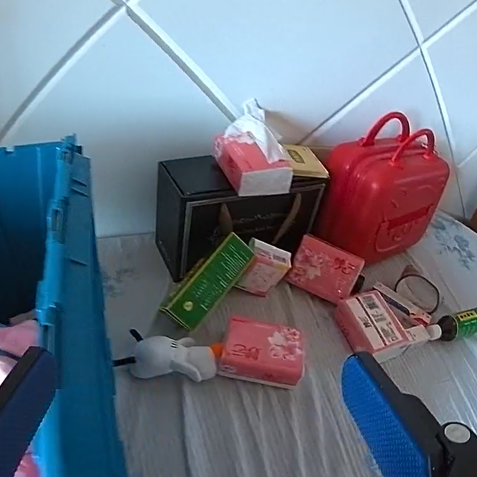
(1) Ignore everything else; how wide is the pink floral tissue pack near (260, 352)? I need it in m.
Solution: The pink floral tissue pack near (260, 352): about 0.120 m.
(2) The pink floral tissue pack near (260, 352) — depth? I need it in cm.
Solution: It's about 53.0 cm away.
